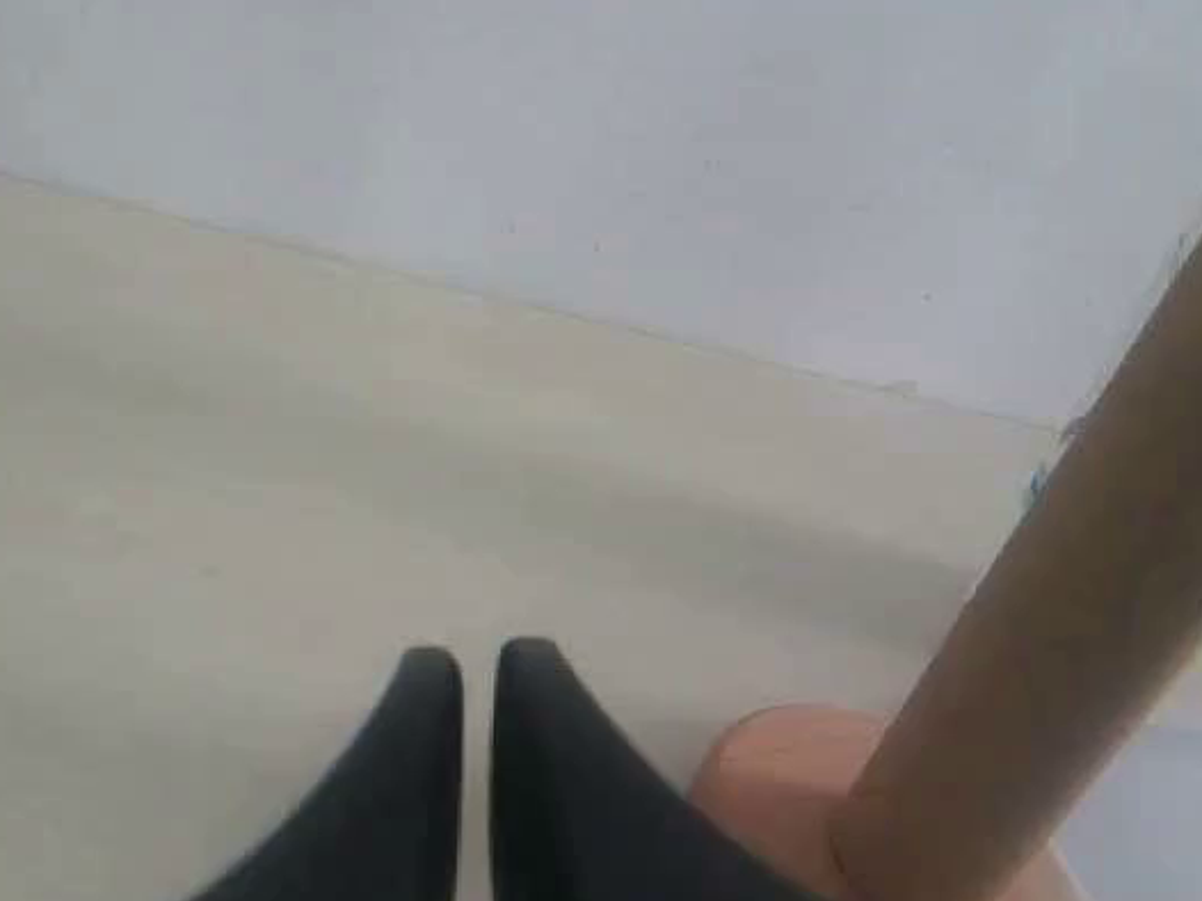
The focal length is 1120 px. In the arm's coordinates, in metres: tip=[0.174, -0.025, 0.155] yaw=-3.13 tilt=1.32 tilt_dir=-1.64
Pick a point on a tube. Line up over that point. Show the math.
Tube: pixel (1054, 641)
Where the gripper would land: below the image
Gap right in the image ~ 0.151 m
Gap up in the image ~ 0.112 m
Image right, in the arm's axes = (cos(yaw), sin(yaw)) = (cos(-3.13), sin(-3.13)) = (-1.000, -0.012)
Image up, in the arm's axes = (-sin(yaw), cos(yaw)) = (0.012, -1.000)
Move = gap right * image right + gap up * image up = 0.151 * (-1.000, -0.012) + 0.112 * (0.012, -1.000) = (-0.150, -0.114) m
Target = tip + move = (0.174, -0.025) + (-0.150, -0.114) = (0.024, -0.139) m
Length of the move = sqrt((-0.150)**2 + (-0.114)**2) = 0.188 m
Lined up before the move (within 0.02 m)? 0.188 >= 0.02, so no
